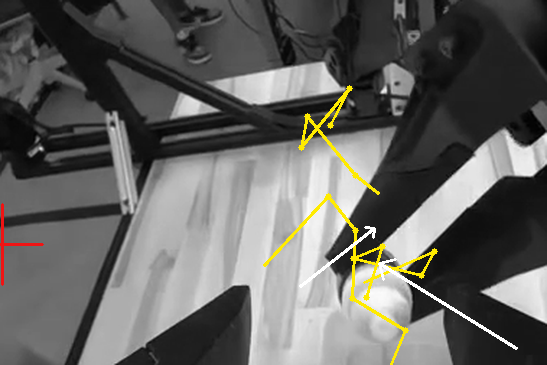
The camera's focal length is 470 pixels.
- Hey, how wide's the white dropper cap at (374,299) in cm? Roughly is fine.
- 2cm
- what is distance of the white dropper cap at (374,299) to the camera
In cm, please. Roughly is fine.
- 11cm
